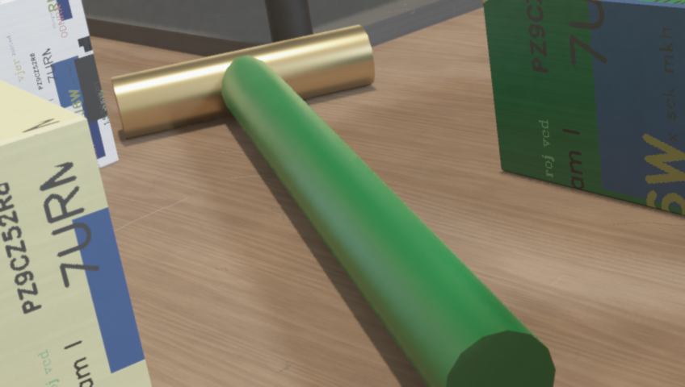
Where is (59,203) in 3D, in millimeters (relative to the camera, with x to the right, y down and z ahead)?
(-60, 2, 247)

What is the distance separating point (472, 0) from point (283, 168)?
272 millimetres

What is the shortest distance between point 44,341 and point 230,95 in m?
0.227

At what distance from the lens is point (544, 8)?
1.151 feet

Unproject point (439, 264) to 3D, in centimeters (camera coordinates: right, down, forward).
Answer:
(2.3, 1.7, 27.2)

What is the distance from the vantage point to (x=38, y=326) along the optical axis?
251 mm

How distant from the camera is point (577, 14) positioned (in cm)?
34.1

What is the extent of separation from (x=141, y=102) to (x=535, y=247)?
209 millimetres

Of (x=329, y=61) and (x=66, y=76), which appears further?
(x=329, y=61)

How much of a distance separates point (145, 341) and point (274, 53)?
207 millimetres

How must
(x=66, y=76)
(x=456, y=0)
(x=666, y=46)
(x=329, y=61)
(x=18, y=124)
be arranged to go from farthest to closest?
(x=456, y=0)
(x=329, y=61)
(x=66, y=76)
(x=666, y=46)
(x=18, y=124)

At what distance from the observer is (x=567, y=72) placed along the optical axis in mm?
353

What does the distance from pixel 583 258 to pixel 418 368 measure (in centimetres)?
8.4

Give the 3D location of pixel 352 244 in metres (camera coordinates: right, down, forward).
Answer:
(0.003, 0.013, 0.304)

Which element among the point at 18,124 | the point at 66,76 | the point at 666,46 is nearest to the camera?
the point at 18,124

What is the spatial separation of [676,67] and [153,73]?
0.785 feet

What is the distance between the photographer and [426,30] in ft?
1.948

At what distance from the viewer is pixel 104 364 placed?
0.262m

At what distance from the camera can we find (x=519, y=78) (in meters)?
0.370

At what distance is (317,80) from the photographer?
0.497 m

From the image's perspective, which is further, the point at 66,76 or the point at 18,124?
the point at 66,76

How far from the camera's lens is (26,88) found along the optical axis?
0.433 metres

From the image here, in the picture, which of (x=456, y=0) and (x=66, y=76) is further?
(x=456, y=0)
